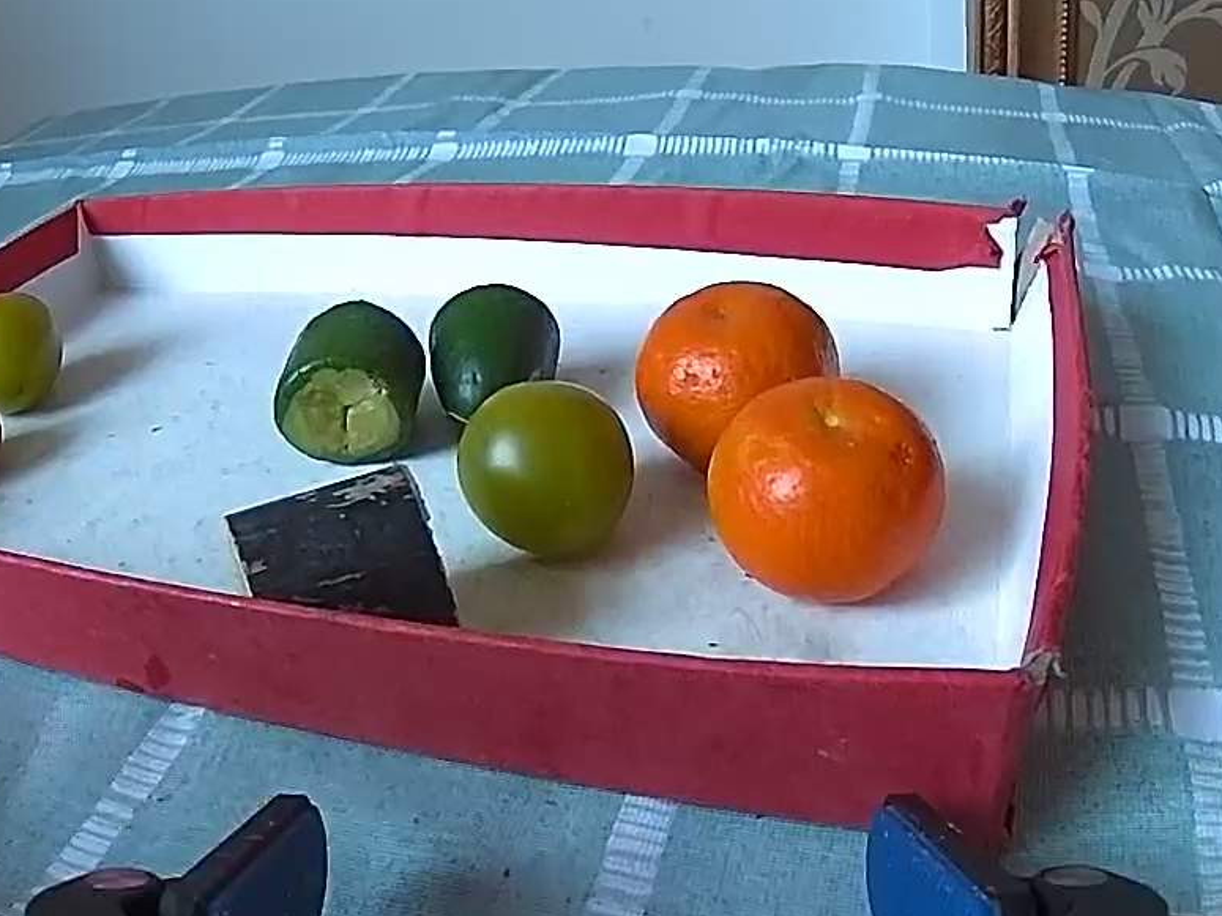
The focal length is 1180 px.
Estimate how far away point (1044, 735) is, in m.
0.188
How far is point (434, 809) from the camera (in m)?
0.186
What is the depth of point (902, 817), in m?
0.121
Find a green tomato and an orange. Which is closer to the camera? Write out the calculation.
Green tomato: at (544, 462), depth ~ 22.7 cm
Orange: at (825, 484), depth ~ 20.6 cm
Compare the depths: 20.6 < 22.7
Closer: orange
